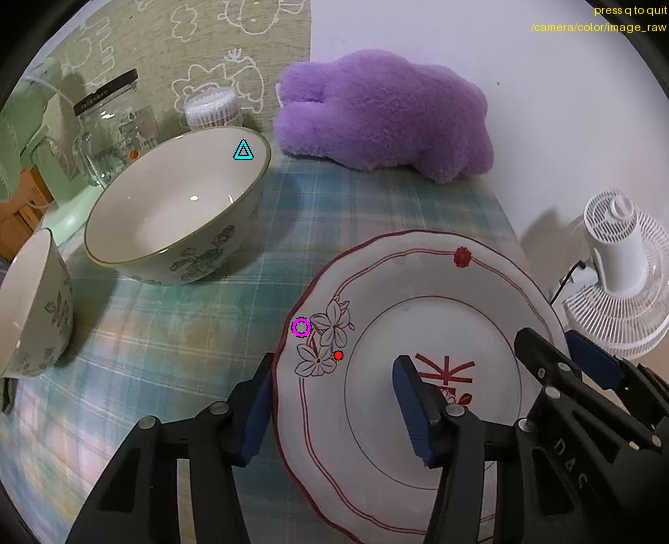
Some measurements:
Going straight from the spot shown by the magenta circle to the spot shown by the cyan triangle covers 12 cm.
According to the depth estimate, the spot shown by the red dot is 12 cm from the camera.
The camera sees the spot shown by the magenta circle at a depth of 11 cm.
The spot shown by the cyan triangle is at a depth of 14 cm.
